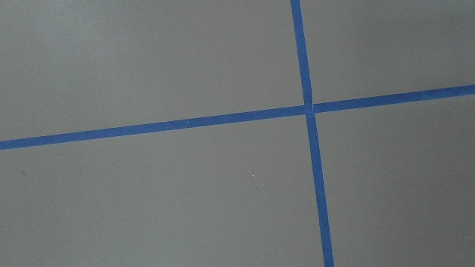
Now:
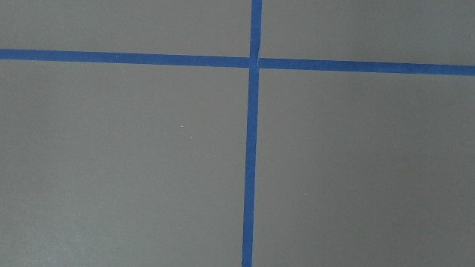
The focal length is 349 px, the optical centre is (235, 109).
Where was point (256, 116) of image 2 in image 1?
[319, 157]
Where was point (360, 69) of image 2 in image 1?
[408, 100]
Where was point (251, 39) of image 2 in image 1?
[303, 89]
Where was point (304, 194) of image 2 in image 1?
[377, 224]
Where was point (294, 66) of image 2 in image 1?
[346, 106]
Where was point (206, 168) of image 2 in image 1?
[281, 211]
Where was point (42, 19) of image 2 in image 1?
[121, 101]
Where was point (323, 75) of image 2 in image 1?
[374, 110]
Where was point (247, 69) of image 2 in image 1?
[304, 116]
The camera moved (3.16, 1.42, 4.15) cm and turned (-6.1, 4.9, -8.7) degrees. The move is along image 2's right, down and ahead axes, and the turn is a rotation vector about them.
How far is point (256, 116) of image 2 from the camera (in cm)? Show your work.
Same point in image 1: (319, 157)
Lens distortion: small
Without the rotation = (319, 157) rotated by (6.1, -4.9, 8.7) degrees = (282, 129)
Disparity in x = 282 - 256 = 26 px
Pixels from centre = 282 - 235 = 47 px
Depth = (focal length * move right - pixels from centre * move ahead) / disparity = (349 * 3.16 - 47 * 4.15) / 26 = (1102.84 - 195.05) / 26 = 907.79 / 26 = 34.9 cm
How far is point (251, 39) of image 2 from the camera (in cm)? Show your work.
Same point in image 1: (303, 89)
Lens distortion: small
Without the rotation = (303, 89) rotated by (6.1, -4.9, 8.7) degrees = (278, 60)
Disparity in x = 278 - 251 = 27 px
Pixels from centre = 278 - 235 = 43 px
Depth = (focal length * move right - pixels from centre * move ahead) / disparity = (349 * 3.16 - 43 * 4.15) / 27 = (1102.84 - 178.45) / 27 = 924.39 / 27 = 34.2 cm
